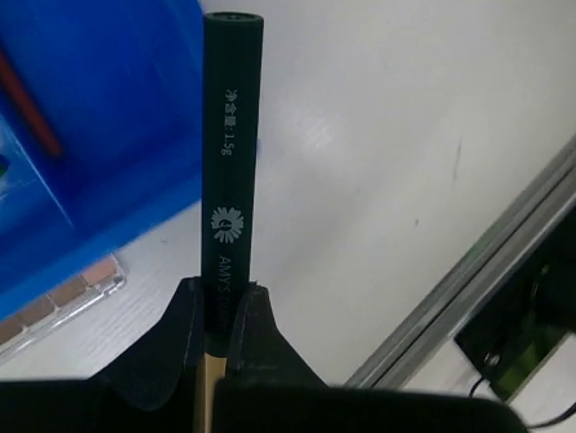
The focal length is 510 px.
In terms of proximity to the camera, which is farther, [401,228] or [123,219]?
[401,228]

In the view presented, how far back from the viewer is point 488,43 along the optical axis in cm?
38.4

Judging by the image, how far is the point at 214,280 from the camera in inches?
5.04

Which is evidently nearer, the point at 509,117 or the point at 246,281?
the point at 246,281

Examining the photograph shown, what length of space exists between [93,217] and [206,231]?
0.136m

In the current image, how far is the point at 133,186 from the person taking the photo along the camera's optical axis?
0.838 ft

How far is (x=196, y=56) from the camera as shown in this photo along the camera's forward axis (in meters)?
0.216

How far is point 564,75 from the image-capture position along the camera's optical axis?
428 mm

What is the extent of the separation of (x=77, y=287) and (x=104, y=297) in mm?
18

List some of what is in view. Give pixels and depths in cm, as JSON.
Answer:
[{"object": "dark green pencil", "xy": [224, 167], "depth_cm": 11.6}]

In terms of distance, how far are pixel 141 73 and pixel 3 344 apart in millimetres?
175

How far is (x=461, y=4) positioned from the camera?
0.365 meters

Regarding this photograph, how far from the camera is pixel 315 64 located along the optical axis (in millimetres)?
327

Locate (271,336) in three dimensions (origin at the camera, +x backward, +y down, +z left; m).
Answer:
(-0.100, 0.024, 0.003)

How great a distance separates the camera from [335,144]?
34.8 cm

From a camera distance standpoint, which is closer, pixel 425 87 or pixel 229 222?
pixel 229 222

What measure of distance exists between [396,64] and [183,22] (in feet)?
0.613

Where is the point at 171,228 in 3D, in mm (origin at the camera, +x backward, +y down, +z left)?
(-311, 8, 72)
